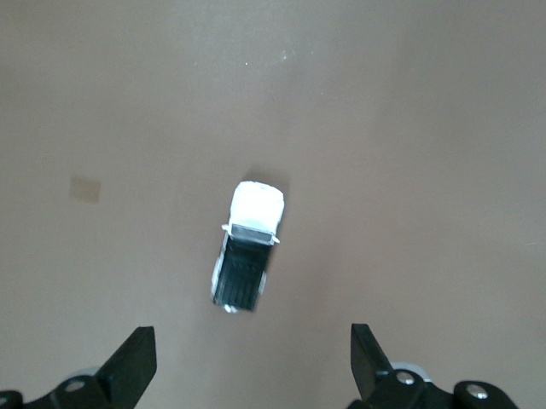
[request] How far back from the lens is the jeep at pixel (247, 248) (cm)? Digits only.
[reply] 32.8
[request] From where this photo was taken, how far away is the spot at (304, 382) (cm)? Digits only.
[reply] 39.4
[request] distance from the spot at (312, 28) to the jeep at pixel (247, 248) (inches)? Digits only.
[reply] 9.1
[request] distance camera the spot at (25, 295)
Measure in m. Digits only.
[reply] 0.350
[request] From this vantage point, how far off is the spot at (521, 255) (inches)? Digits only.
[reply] 15.5
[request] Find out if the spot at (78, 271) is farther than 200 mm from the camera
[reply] yes
